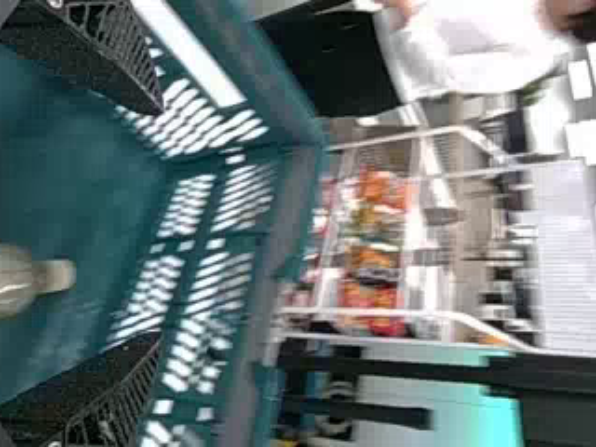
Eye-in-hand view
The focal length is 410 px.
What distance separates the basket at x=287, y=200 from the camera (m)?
0.437

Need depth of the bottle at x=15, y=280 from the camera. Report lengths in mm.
377

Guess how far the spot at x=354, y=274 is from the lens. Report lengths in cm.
145.0

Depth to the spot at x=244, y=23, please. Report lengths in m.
0.354

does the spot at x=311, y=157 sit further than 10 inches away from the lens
Yes

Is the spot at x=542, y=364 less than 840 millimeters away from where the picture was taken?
No

